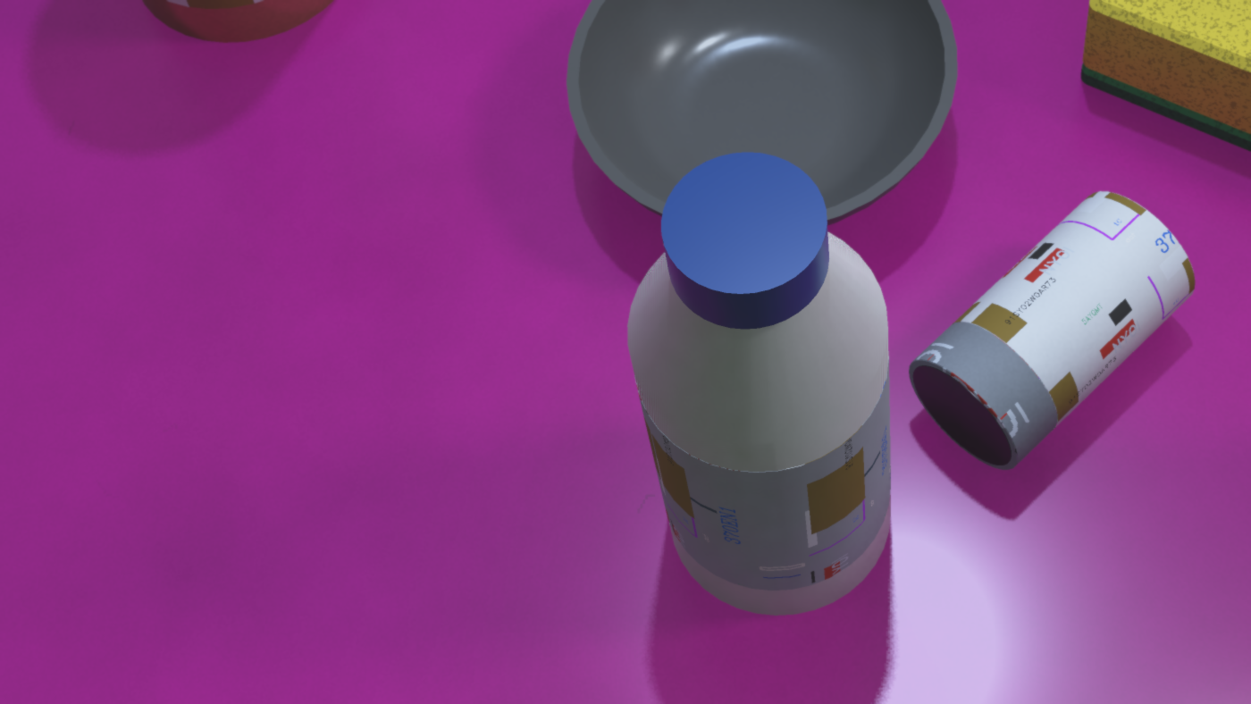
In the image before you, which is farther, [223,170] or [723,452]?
[223,170]

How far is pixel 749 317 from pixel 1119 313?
129mm

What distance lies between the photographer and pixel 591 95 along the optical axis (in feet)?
1.78

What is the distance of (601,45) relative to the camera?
21.68 inches

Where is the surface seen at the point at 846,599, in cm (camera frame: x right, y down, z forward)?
(5.0, 5.6, 49.4)

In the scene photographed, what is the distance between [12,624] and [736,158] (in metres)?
0.22

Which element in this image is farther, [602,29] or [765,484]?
[602,29]

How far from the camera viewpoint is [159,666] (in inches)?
19.90

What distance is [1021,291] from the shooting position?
1.610 ft

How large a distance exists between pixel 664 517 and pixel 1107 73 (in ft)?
0.52

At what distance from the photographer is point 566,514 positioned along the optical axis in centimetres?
51.2

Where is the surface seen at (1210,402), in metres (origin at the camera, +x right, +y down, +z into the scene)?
(0.136, 0.012, 0.507)

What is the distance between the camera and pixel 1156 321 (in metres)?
0.50

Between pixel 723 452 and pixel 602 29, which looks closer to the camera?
pixel 723 452

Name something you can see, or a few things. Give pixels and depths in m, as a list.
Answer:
- bowl (762,90): 0.558 m

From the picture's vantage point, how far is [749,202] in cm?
39.7

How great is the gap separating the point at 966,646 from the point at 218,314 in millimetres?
203

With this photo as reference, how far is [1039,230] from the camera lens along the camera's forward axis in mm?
534
